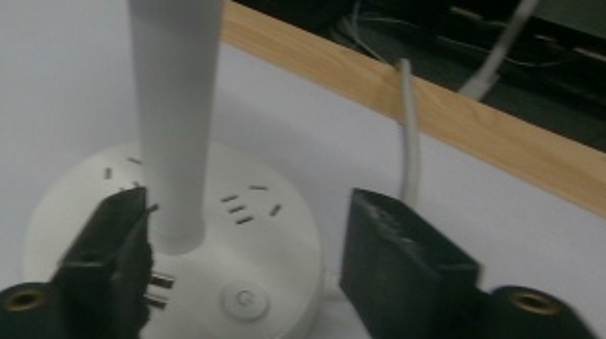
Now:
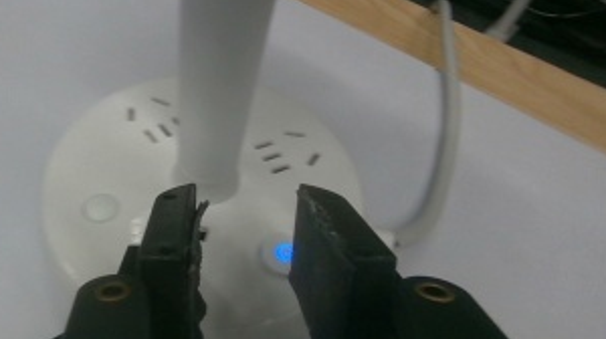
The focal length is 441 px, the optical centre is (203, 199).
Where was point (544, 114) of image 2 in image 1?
[504, 160]
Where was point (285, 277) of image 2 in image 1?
[250, 320]
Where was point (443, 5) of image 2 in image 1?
[404, 64]
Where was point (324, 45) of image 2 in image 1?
[293, 104]
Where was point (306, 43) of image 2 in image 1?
[276, 102]
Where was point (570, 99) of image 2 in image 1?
[528, 146]
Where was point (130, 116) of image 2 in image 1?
[107, 174]
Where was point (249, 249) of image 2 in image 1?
[213, 295]
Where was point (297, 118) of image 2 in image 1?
[262, 172]
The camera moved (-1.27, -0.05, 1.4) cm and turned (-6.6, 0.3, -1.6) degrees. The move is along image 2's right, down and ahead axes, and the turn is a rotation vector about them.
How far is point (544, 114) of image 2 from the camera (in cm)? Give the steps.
Match in image 1: (504, 160)
Lens distortion: small
Without the rotation = (504, 160) rotated by (6.6, -0.3, 1.6) degrees = (507, 117)
Shift in x = 507 - 544 = -37 px
Pixels from centre = 507 - 203 = 304 px
Depth = (focal length * move right - pixels from centre * move ahead) / shift = (441 * (-1.27) - 304 * 1.4) / (-37) = (-560.07 - 425.6) / (-37) = -985.67 / (-37) = 26.6 cm
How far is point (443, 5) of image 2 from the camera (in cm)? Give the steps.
Match in image 1: (404, 64)
Lens distortion: small
Without the rotation = (404, 64) rotated by (6.6, -0.3, 1.6) degrees = (414, 13)
Shift in x = 414 - 443 = -29 px
Pixels from centre = 414 - 203 = 211 px
Depth = (focal length * move right - pixels from centre * move ahead) / shift = (441 * (-1.27) - 211 * 1.4) / (-29) = (-560.07 - 295.4) / (-29) = -855.47 / (-29) = 29.5 cm
